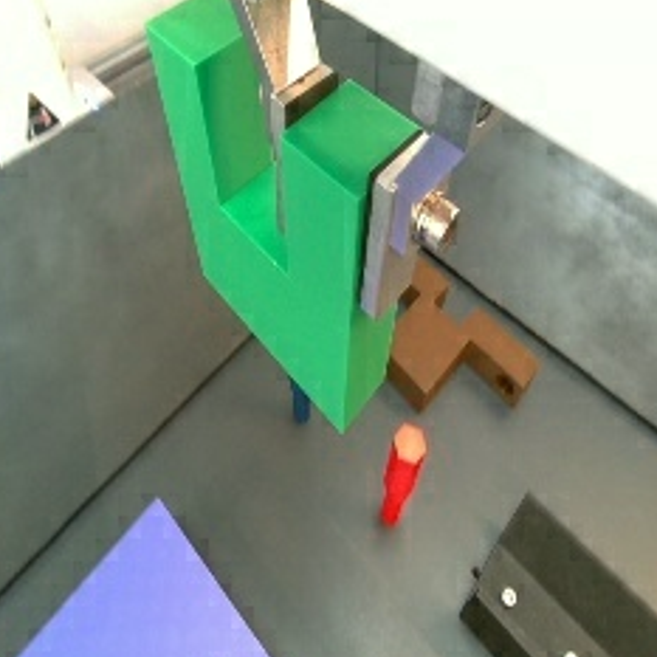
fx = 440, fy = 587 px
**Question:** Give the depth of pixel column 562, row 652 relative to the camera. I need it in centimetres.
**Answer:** Around 32.9 cm.

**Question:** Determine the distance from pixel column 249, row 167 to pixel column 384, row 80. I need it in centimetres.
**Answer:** Around 34.1 cm.

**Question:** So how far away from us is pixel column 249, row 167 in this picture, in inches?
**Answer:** Around 7.6 in.

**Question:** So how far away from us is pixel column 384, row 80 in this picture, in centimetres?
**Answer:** Around 48.4 cm.

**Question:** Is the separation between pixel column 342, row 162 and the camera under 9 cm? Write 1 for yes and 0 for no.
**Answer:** 0

